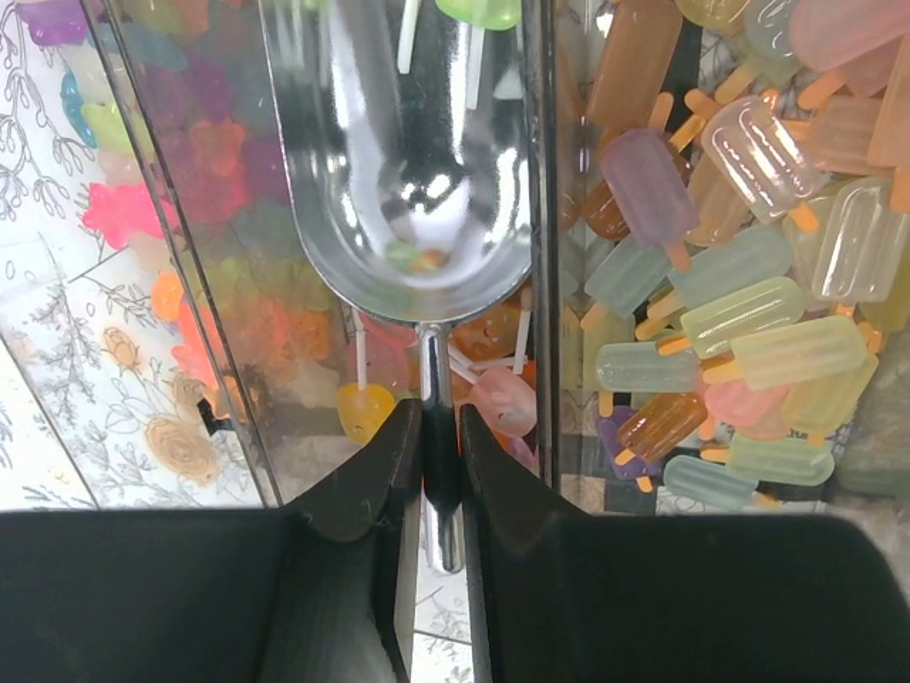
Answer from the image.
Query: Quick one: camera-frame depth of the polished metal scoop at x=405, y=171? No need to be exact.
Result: Somewhere near 14 centimeters.
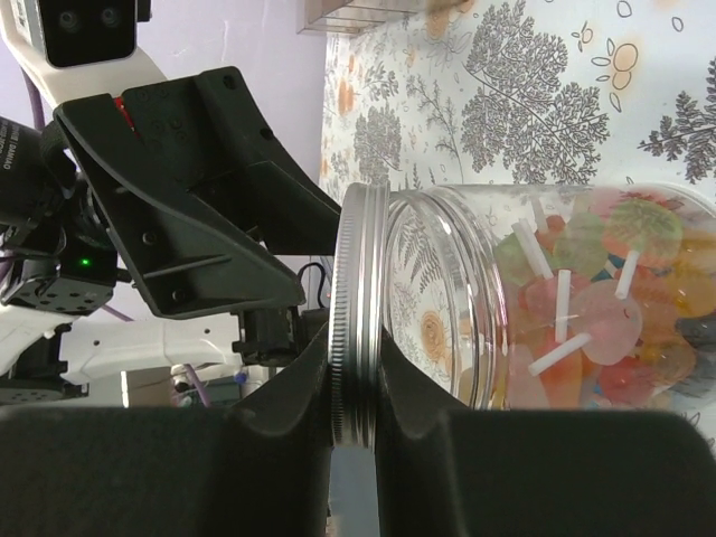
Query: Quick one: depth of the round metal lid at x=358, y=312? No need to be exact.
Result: Somewhere near 10 centimeters.
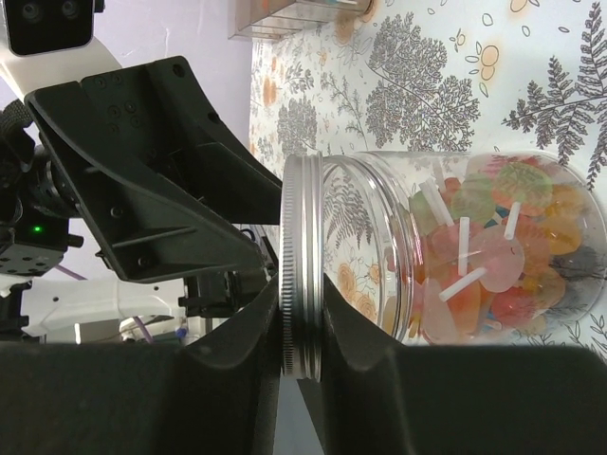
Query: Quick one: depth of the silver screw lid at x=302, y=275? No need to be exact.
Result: Somewhere near 10 centimeters.
